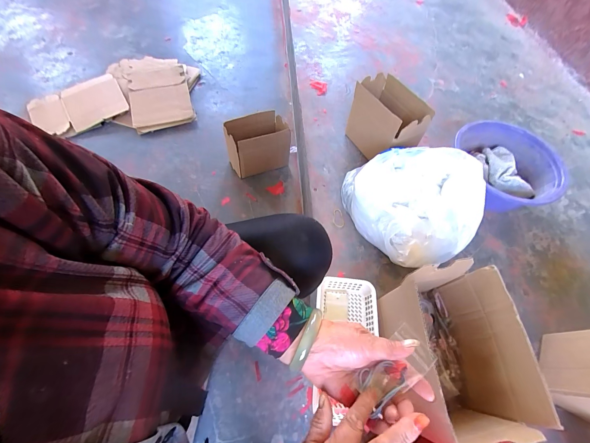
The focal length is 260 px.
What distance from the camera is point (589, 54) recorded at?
1055 mm

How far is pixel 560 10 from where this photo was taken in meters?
1.18

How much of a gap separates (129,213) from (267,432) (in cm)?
66.8

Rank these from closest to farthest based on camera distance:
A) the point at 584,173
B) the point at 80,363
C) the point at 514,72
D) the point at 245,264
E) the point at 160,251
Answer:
the point at 80,363 < the point at 160,251 < the point at 245,264 < the point at 584,173 < the point at 514,72

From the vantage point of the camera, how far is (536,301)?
642mm

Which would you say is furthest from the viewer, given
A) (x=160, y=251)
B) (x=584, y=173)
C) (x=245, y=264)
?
(x=584, y=173)

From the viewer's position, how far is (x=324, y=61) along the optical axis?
3.556 feet

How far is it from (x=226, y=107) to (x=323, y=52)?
0.48 metres

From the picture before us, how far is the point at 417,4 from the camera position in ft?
4.11

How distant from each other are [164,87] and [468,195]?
4.075 ft

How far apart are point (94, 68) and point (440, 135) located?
162.5cm

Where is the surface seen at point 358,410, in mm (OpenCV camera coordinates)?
(64, 190, 265)

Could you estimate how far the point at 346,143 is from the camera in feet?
2.77

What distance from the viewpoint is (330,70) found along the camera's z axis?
1.06 metres

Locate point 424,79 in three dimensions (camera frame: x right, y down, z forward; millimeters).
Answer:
(506, -557, 1030)

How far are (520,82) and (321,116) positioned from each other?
87.6cm

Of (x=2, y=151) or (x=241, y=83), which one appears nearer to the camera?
(x=2, y=151)

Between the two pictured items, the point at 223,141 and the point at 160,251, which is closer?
the point at 160,251

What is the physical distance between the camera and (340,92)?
983mm

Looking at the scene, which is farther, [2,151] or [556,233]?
[556,233]

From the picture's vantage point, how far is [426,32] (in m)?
1.17

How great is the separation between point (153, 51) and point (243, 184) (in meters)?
1.17

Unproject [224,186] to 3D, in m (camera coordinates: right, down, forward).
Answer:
(-0.264, -0.131, 0.981)
